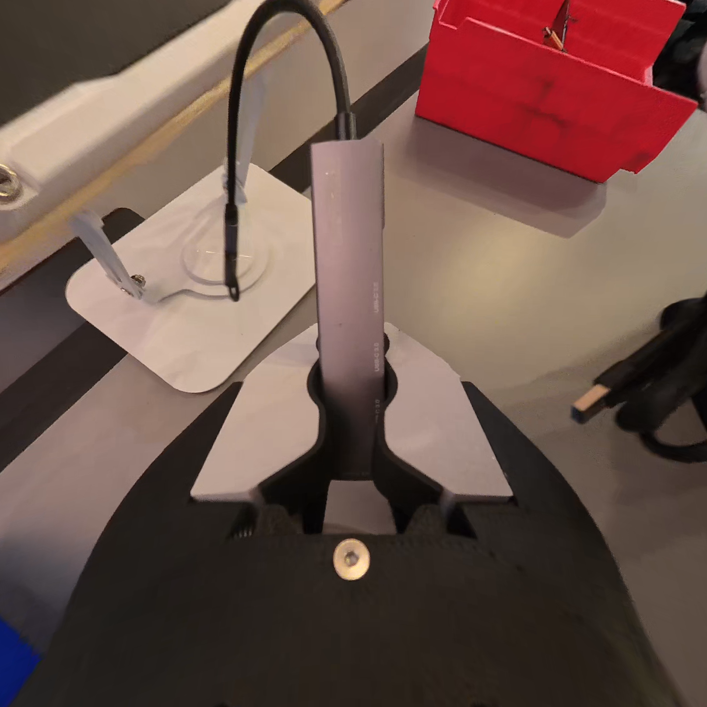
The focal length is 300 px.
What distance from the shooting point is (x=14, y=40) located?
9.4 centimetres

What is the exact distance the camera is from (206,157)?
32.8 cm

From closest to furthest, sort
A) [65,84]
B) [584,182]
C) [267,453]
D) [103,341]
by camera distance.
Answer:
1. [267,453]
2. [65,84]
3. [103,341]
4. [584,182]

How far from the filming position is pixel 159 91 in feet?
0.352

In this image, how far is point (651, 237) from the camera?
370mm

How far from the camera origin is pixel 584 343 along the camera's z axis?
30.5 cm

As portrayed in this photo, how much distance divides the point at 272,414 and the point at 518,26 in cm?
63.7

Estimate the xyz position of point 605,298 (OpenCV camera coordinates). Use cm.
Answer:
(27.9, -6.1, 32.8)

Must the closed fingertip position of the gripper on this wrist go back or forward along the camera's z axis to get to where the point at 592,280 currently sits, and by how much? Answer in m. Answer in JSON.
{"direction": "forward", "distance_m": 0.192}

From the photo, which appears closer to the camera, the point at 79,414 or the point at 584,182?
the point at 79,414

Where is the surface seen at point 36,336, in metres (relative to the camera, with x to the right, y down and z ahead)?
(-0.259, -0.014, 0.243)

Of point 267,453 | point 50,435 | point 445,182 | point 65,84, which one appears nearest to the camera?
point 267,453

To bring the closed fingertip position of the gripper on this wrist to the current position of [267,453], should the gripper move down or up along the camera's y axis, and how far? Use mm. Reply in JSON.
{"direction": "down", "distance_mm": 35}

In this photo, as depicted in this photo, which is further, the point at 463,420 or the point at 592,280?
the point at 592,280

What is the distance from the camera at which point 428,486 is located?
0.210 ft

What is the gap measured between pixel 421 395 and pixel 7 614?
295 mm

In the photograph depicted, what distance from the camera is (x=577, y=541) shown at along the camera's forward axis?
0.055 meters

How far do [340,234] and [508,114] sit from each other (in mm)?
413

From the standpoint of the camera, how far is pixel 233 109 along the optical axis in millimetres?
139

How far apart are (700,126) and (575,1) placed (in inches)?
11.34

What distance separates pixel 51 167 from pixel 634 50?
0.670 metres

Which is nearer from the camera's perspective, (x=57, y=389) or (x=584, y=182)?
(x=57, y=389)

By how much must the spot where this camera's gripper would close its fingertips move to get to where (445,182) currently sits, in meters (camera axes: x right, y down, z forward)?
(0.111, -0.196, 0.217)

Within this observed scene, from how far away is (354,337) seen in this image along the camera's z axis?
3.60 inches

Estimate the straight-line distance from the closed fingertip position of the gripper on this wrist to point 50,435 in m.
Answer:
0.249

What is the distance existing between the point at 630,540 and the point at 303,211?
421 mm

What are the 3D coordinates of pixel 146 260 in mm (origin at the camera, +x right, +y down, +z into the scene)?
(-190, -85, 271)
